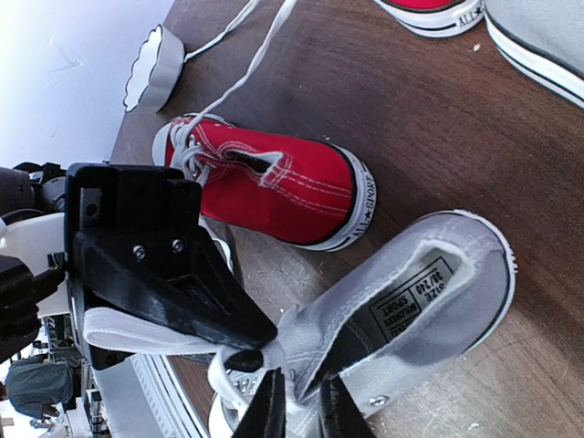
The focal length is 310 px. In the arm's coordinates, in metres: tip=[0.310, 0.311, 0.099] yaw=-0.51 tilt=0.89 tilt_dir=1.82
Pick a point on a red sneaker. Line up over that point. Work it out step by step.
Red sneaker: at (297, 191)
Going straight down, the gripper lands at: (402, 336)
Gap right in the image ≈ -0.018 m
Gap up in the image ≈ 0.070 m
Image right, in the arm's axes = (cos(yaw), sin(yaw)) = (cos(-0.51), sin(-0.51)) = (0.873, -0.488)
Image up, in the arm's axes = (-sin(yaw), cos(yaw)) = (0.488, 0.873)
Move = gap right × image right + gap up × image up = -0.018 × (0.873, -0.488) + 0.070 × (0.488, 0.873) = (0.018, 0.070) m
New position = tip + move = (0.310, 0.311) + (0.018, 0.070) = (0.328, 0.381) m
Distance to move = √(0.018² + 0.070²) = 0.072 m
Lined up already (within 0.02 m)? 0.072 ≥ 0.02, so no
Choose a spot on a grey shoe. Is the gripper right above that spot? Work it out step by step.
Grey shoe: at (421, 328)
Going straight down, the gripper lands at: (402, 336)
Gap right in the image ≈ 0.030 m
Gap up in the image ≈ 0.016 m
Image right, in the arm's axes = (cos(yaw), sin(yaw)) = (cos(-0.51), sin(-0.51)) = (0.873, -0.488)
Image up, in the arm's axes = (-sin(yaw), cos(yaw)) = (0.488, 0.873)
Move = gap right × image right + gap up × image up = 0.030 × (0.873, -0.488) + 0.016 × (0.488, 0.873) = (0.034, -0.001) m
New position = tip + move = (0.310, 0.311) + (0.034, -0.001) = (0.344, 0.310) m
Distance to move = √(0.034² + (-0.001)²) = 0.034 m
Lined up (within 0.02 m)? 0.034 ≥ 0.02, so no
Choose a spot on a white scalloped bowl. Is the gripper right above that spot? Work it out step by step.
White scalloped bowl: at (157, 68)
Going straight down, the gripper lands at: (402, 336)
Gap right in the image ≈ -0.264 m
Gap up in the image ≈ 0.290 m
Image right, in the arm's axes = (cos(yaw), sin(yaw)) = (cos(-0.51), sin(-0.51)) = (0.873, -0.488)
Image up, in the arm's axes = (-sin(yaw), cos(yaw)) = (0.488, 0.873)
Move = gap right × image right + gap up × image up = -0.264 × (0.873, -0.488) + 0.290 × (0.488, 0.873) = (-0.089, 0.382) m
New position = tip + move = (0.310, 0.311) + (-0.089, 0.382) = (0.221, 0.693) m
Distance to move = √((-0.089)² + 0.382²) = 0.392 m
Lined up (within 0.02 m)? 0.392 ≥ 0.02, so no
